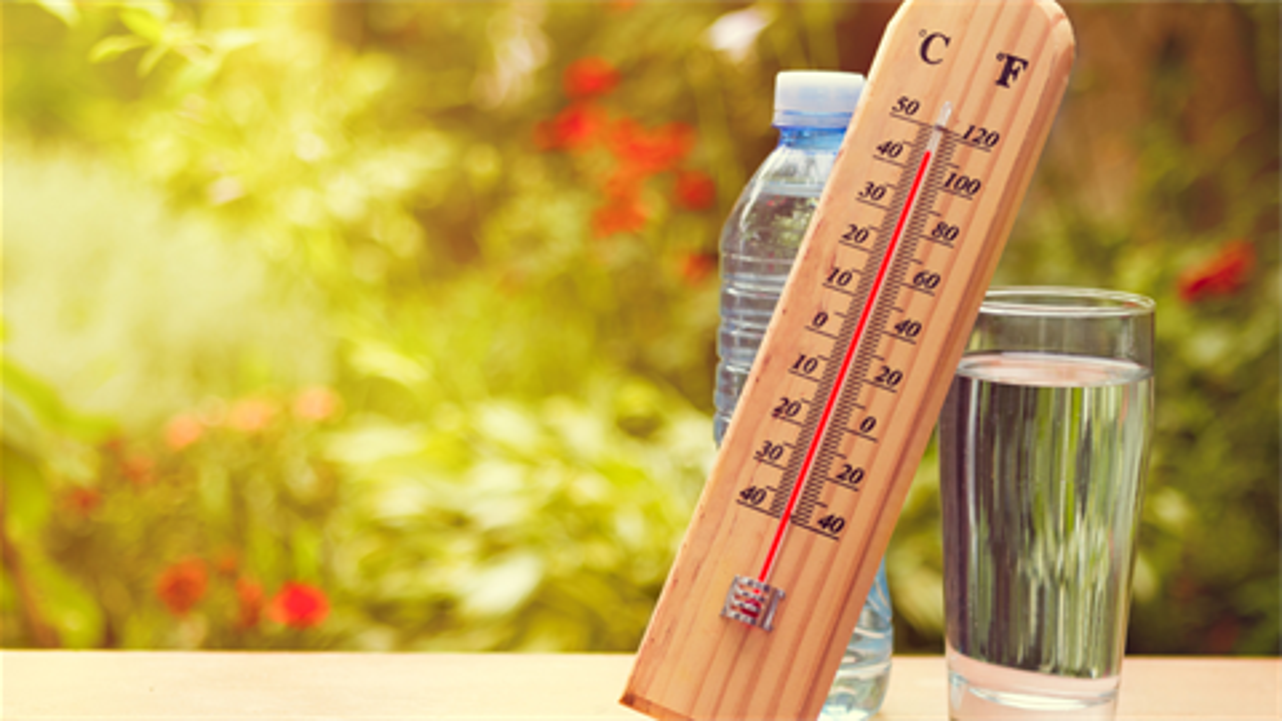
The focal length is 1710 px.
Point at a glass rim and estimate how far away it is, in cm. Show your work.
Location: (1064, 303)
Edge pixels: (984, 300), (1155, 305)
Size in the image = √((1155 − 984)² + (305 − 300)²) = 171 px
Real size ≈ 6.2 cm
Depth = focal length × real size ÷ size in the image = 1710 × 6.2 ÷ 171 = 62.0 cm
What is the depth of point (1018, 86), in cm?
55.7
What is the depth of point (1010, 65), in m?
0.56
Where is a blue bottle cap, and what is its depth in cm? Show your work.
Location: (815, 97)
Edge pixels: (775, 102), (861, 92)
Size in the image = √((861 − 775)² + (102 − 92)²) = 87 px
Real size ≈ 3.1 cm
Depth = focal length × real size ÷ size in the image = 1710 × 3.1 ÷ 87 = 60.9 cm
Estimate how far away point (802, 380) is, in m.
0.57
